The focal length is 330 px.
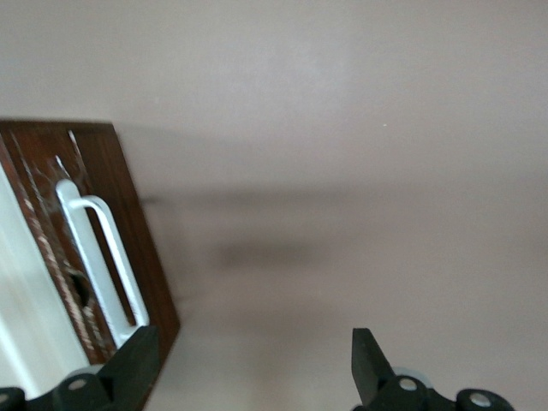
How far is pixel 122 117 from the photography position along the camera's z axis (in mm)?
480

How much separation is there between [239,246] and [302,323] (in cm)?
18.3

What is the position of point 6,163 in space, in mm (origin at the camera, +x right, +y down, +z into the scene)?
(-236, -40, 288)

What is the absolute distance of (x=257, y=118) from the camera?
0.484m

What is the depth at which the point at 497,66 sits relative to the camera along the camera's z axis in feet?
1.539

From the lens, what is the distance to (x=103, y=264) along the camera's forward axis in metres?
0.376

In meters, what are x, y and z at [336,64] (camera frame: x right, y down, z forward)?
(0.085, -0.204, 0.465)

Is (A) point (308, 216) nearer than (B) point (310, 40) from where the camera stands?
No

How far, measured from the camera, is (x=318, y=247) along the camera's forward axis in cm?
54.7

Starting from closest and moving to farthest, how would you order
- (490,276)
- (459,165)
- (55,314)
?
(55,314) → (459,165) → (490,276)

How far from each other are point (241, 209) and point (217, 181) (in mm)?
57

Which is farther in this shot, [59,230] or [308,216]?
[308,216]

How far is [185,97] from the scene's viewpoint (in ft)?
1.553

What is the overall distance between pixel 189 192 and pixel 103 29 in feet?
0.814

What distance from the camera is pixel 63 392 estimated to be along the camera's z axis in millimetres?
99

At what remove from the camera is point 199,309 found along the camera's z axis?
0.577m

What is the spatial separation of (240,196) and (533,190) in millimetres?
466

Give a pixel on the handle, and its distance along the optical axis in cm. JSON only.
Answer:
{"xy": [96, 257], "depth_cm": 36.6}
